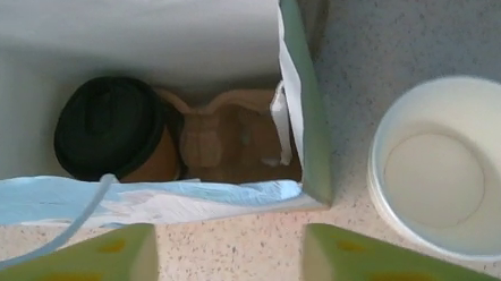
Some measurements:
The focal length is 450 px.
Measured from the fingertips, the takeout coffee at (113,132) is twenty-five centimetres away.
